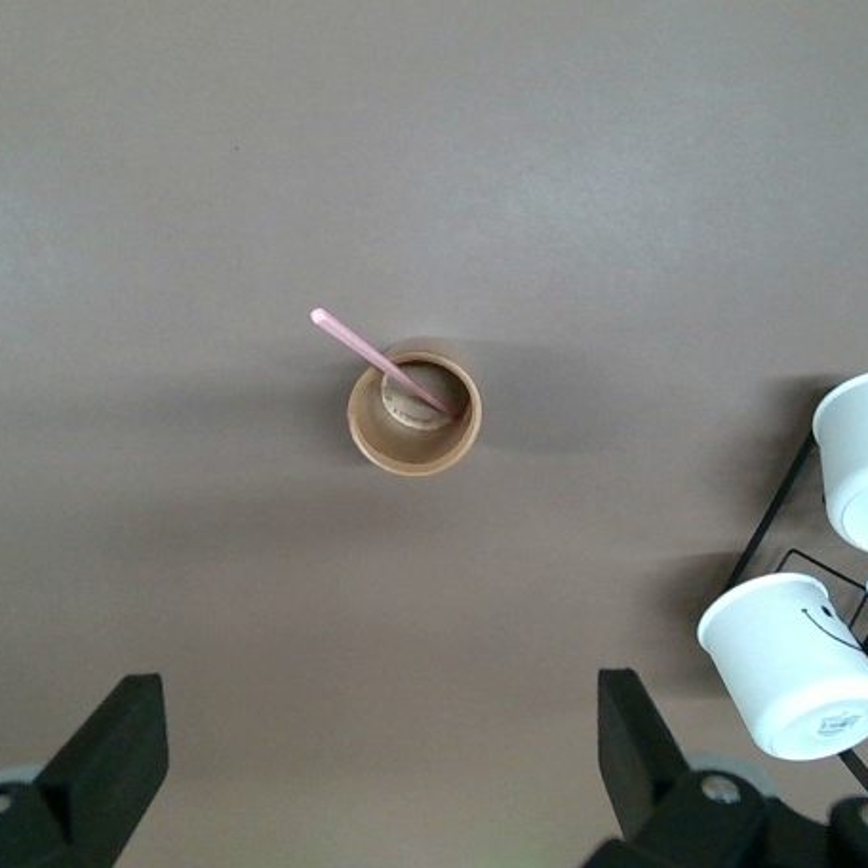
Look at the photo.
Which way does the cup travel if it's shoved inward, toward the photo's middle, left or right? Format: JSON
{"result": "left"}
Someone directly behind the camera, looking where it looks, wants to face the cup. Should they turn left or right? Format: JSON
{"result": "right"}
